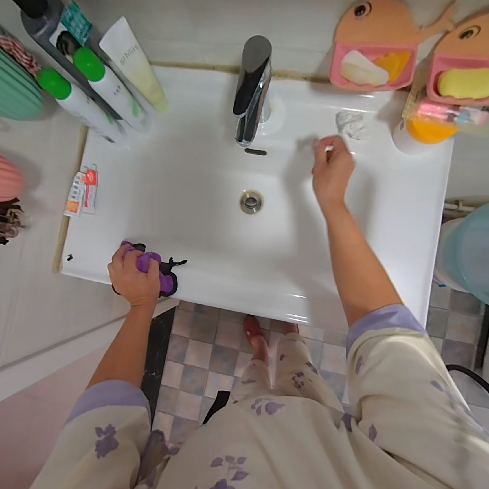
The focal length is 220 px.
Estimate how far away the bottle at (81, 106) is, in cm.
42.0
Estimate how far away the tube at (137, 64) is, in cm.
41.6
